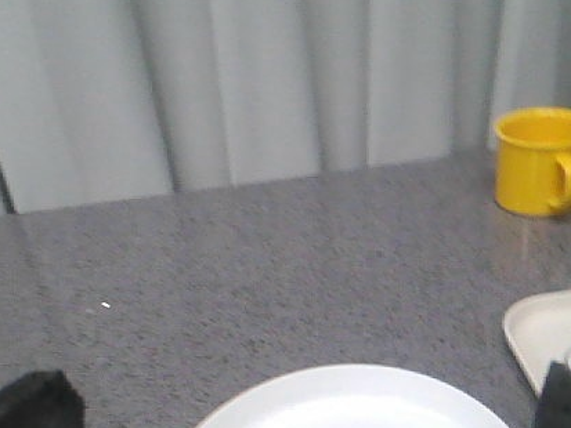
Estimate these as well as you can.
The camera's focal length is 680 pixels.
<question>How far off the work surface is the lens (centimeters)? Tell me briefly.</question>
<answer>The camera is at 29.2 centimeters.</answer>
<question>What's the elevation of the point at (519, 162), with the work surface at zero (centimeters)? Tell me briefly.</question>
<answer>It's 4.7 centimeters up.</answer>
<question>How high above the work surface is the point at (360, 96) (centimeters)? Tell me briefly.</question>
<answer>It's 6.5 centimeters up.</answer>
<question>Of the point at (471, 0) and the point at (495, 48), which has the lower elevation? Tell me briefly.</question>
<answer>The point at (495, 48) is lower.</answer>
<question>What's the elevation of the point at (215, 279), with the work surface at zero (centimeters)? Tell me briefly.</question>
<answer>It's 0.0 centimeters up.</answer>
